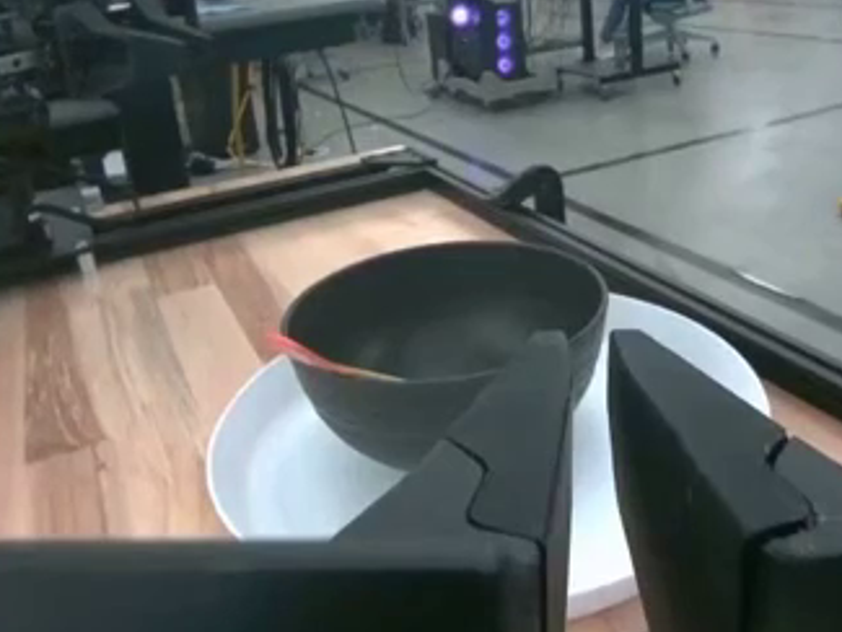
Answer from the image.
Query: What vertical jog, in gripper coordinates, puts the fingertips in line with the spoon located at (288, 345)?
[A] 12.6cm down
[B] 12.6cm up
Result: A
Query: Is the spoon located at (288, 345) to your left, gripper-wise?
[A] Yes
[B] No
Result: A
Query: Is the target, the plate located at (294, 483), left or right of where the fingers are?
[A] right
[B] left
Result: B
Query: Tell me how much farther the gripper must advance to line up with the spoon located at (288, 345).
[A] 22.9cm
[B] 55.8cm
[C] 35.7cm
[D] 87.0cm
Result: A
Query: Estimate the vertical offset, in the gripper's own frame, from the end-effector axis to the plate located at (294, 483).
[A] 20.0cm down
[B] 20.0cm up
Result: A
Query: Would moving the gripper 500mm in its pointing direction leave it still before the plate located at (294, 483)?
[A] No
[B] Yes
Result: A
